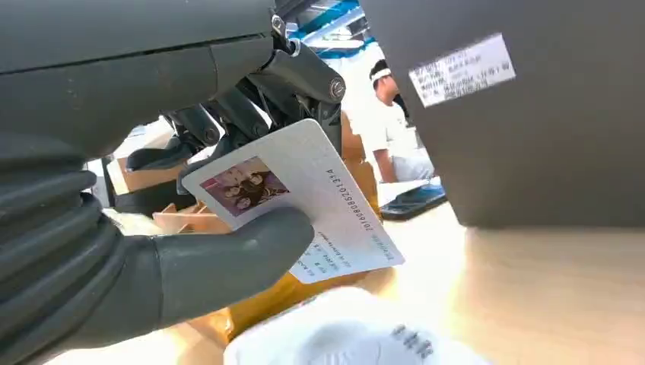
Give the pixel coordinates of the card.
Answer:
[304,201]

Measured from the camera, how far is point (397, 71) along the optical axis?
242 mm
